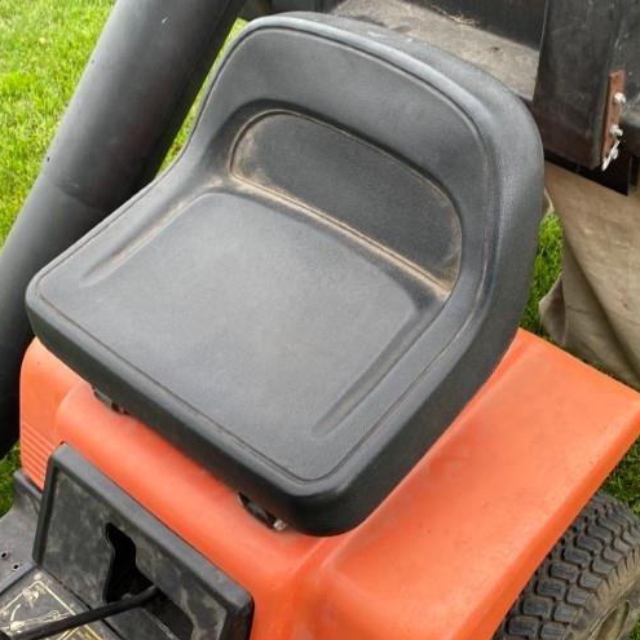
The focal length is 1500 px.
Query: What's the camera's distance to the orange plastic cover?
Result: 1.70 m
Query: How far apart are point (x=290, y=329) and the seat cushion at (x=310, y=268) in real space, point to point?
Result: 0.08 m
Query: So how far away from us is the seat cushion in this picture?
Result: 1.65 m
